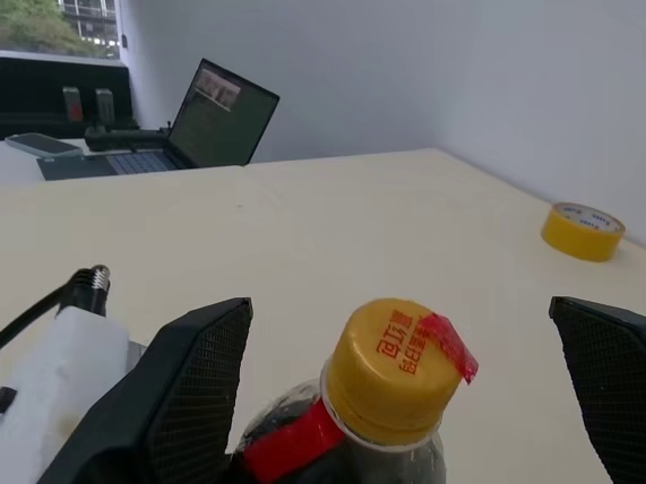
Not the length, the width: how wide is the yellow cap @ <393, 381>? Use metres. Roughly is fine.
Approx. 0.02m
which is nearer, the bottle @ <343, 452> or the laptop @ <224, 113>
The bottle
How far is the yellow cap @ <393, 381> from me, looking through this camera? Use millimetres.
Approx. 77mm
